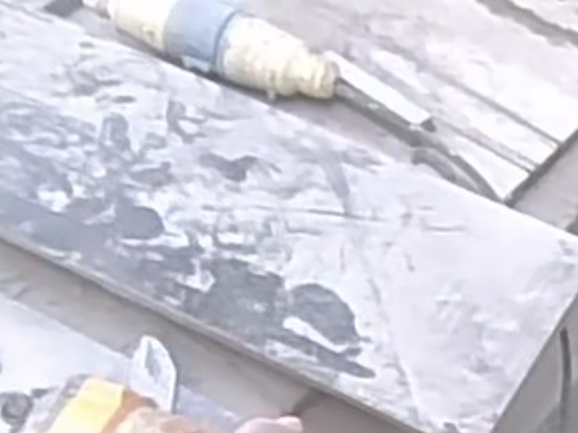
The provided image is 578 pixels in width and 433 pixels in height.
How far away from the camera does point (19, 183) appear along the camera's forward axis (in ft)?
2.572

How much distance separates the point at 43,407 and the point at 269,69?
13.86 inches

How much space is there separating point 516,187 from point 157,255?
10.37 inches

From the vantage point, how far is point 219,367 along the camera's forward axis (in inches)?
28.93

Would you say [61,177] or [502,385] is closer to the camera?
[502,385]

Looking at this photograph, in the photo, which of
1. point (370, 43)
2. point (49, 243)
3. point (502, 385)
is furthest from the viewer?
point (370, 43)

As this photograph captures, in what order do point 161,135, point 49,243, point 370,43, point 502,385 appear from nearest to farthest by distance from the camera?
1. point 502,385
2. point 49,243
3. point 161,135
4. point 370,43

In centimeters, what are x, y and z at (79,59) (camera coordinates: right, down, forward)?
(-14.5, -11.0, 89.4)

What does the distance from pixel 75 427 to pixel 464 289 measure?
0.868 feet

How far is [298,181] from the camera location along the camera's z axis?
2.646ft

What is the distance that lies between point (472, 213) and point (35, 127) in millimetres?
291

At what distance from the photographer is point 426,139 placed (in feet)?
2.789

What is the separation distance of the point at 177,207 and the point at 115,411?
0.215 metres

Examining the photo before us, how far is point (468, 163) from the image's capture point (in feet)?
2.762

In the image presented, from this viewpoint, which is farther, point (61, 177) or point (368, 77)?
point (368, 77)

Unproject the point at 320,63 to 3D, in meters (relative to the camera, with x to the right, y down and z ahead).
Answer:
(0.023, -0.108, 0.868)

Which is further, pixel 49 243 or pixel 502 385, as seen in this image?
pixel 49 243

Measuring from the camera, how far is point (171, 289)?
2.357 ft

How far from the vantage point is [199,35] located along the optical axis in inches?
34.60

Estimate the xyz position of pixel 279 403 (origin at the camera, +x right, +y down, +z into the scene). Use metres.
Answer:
(-0.005, 0.113, 0.728)

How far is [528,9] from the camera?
2116 millimetres

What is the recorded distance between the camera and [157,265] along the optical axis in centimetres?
73.3

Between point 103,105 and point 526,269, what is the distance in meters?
0.309
